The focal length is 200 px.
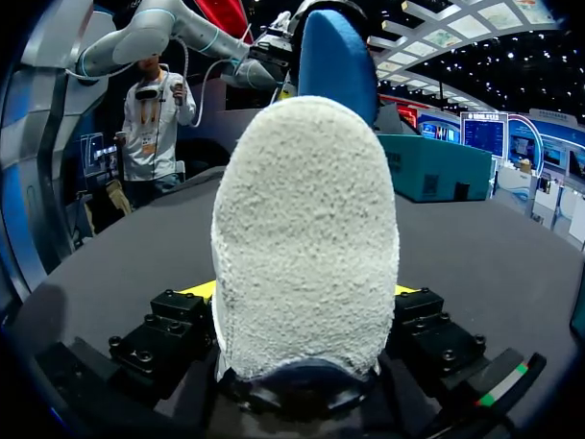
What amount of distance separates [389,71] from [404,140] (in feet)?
21.22

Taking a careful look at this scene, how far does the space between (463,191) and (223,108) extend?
267.7 cm

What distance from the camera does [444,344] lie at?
0.04 meters

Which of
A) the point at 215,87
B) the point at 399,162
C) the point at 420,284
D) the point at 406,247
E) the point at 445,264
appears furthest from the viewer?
the point at 215,87

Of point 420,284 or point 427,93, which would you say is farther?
point 427,93

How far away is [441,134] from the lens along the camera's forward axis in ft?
15.03

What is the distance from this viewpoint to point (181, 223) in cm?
30.0

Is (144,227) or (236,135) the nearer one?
(144,227)

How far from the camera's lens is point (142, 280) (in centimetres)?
16.4

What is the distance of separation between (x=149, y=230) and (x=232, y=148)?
2433 mm

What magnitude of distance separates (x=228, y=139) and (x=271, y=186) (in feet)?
8.84

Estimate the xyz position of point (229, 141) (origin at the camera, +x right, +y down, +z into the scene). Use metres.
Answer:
(-0.826, -0.996, 2.409)

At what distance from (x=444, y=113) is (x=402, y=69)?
6.231 feet

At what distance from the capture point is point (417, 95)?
466.8 centimetres

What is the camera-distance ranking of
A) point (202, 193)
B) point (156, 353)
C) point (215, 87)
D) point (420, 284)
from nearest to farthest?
point (156, 353) < point (420, 284) < point (202, 193) < point (215, 87)

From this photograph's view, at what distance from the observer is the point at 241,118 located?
2299mm

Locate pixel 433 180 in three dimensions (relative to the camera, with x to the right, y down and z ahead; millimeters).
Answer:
(301, -80, 354)

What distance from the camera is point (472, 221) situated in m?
0.27

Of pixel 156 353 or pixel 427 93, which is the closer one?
pixel 156 353

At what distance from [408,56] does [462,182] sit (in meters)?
6.48

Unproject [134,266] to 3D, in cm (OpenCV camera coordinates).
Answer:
(-18.4, 5.8, 18.2)

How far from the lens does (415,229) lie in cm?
26.5

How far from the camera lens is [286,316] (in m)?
0.05
